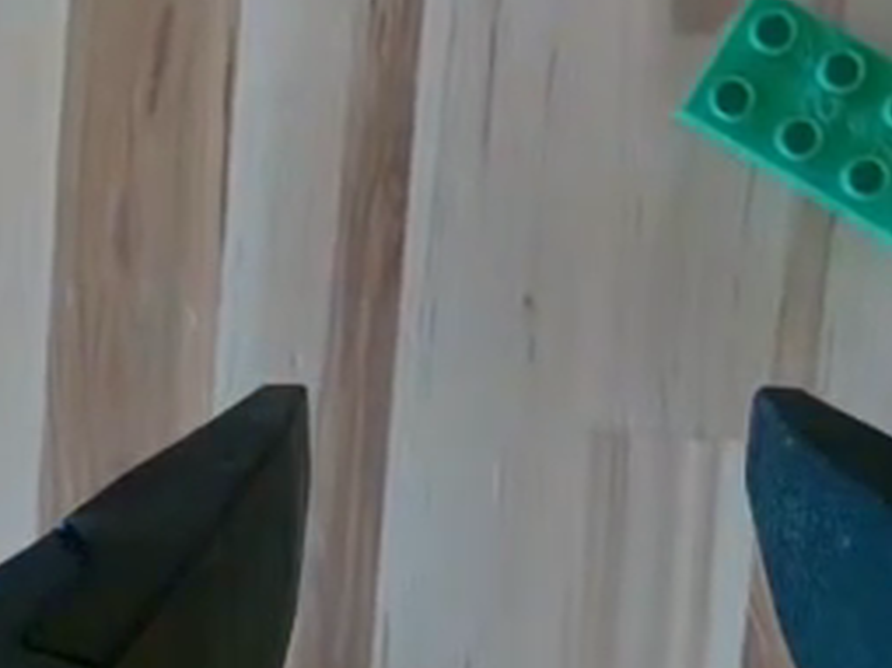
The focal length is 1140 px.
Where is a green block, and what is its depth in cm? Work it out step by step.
Location: (806, 99)
Opposite edges: (813, 194), (890, 61)
Size in pixels = sqrt((890 - 813)^2 + (194 - 61)^2) = 154 px
True size: about 3.2 cm
Distance = focal length * true size / size in pixels = 1140 * 3.2 / 154 = 23.7 cm
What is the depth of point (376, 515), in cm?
27.3
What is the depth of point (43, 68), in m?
0.28
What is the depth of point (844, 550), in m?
0.09
